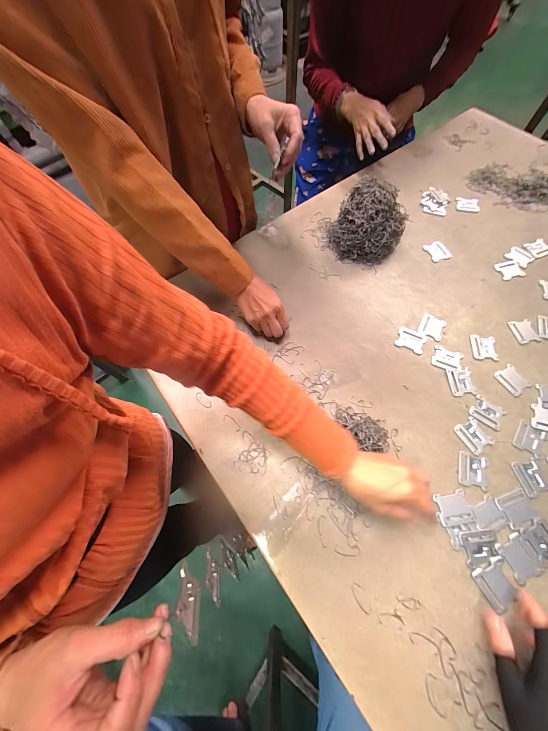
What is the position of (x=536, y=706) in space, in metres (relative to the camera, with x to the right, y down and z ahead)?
(0.261, 0.339, 0.271)

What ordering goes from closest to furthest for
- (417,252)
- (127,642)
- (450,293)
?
1. (127,642)
2. (450,293)
3. (417,252)

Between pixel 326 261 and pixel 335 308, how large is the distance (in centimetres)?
14.2

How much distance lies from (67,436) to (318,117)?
4.197 ft

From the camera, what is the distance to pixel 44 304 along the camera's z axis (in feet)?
0.477

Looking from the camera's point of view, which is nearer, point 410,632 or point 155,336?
point 155,336

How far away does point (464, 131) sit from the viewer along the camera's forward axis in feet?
2.928

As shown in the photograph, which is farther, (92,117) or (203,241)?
(203,241)

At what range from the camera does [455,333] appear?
21.33 inches

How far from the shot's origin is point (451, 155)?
82.5 cm

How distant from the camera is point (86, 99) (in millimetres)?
302

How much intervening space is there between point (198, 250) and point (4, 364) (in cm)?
34.7

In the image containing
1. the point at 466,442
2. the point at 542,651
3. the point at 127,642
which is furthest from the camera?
the point at 466,442

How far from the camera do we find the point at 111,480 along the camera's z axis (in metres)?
0.273

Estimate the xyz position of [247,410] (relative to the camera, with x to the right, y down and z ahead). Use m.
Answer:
(-0.031, 0.053, 0.323)

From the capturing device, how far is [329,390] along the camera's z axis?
0.495 m

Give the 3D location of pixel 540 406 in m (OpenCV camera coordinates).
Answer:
(0.465, 0.071, 0.477)

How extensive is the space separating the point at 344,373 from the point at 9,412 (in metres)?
0.452

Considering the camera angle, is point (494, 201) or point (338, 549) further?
point (494, 201)

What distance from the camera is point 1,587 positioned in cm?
16.8

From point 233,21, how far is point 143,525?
0.819 m

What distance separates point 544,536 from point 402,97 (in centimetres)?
112.2

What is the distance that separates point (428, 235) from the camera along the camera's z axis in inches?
26.36
